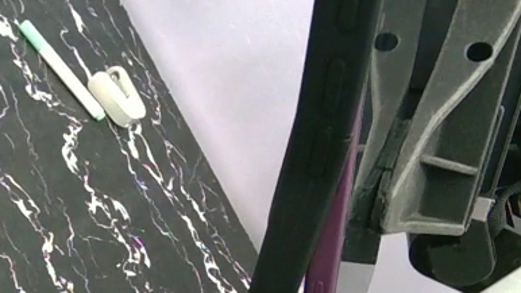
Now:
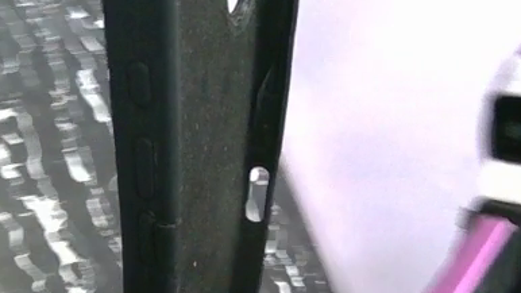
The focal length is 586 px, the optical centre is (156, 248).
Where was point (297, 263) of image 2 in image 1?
[199, 201]
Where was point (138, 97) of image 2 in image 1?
moved
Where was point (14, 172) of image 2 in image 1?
out of view
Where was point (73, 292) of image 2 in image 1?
out of view
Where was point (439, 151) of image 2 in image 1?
hidden
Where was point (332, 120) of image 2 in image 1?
[219, 58]
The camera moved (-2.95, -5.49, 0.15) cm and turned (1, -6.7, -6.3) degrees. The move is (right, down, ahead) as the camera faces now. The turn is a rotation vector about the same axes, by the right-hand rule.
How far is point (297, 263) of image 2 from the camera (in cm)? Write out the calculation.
In image 1: (199, 201)
Lens distortion: small
With the camera's turn undone = (199, 201) rotated by (-1, 6.7, 6.3) degrees = (273, 219)
Shift in y = 219 - 263 = -44 px
Pixels from centre = 219 - 248 = -29 px
Depth = (focal length * move down - pixels from centre * move ahead) / shift = (586 * (-5.49) - (-29) * 0.15) / (-44) = (-3217.14 - (-4.35)) / (-44) = -3212.79 / (-44) = 73.0 cm
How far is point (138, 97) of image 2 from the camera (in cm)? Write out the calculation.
In image 1: it moved, so can't triangulate
Estimated depth ~ 8.6 cm
